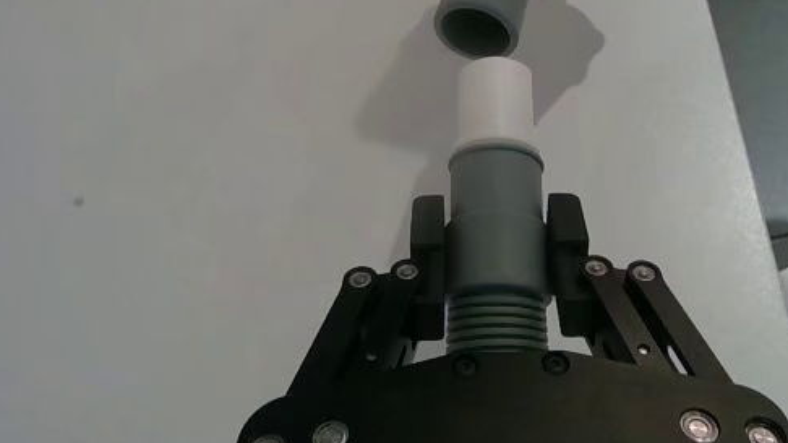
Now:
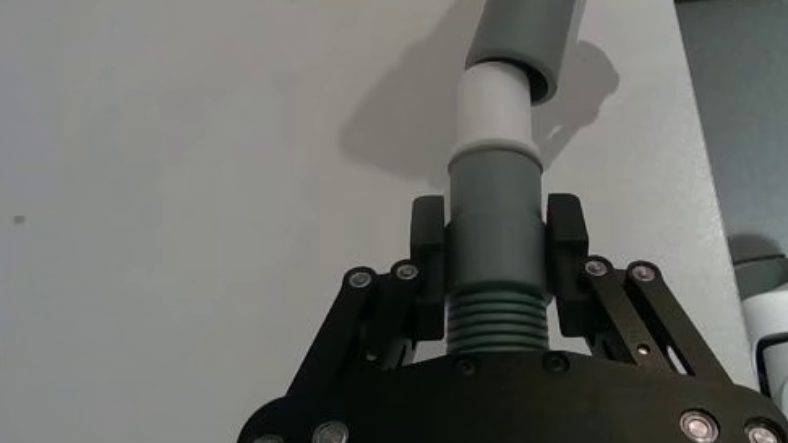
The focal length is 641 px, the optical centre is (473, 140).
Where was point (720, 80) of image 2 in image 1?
[745, 57]
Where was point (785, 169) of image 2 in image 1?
out of view
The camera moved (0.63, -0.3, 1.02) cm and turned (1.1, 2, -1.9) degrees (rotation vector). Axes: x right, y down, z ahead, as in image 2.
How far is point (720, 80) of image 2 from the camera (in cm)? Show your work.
Same point in image 1: (745, 57)
Lens distortion: small
Corrected for the turn = (745, 57) rotated by (-1.1, -2, 1.9) degrees = (721, 79)
Disparity in x = 721 - 720 = 1 px, too small to triangulate
Estimated depth ~ 126.8 cm
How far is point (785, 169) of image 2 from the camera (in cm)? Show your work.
Same point in image 1: out of view, so can't triangulate
Estimated depth ~ 113.1 cm
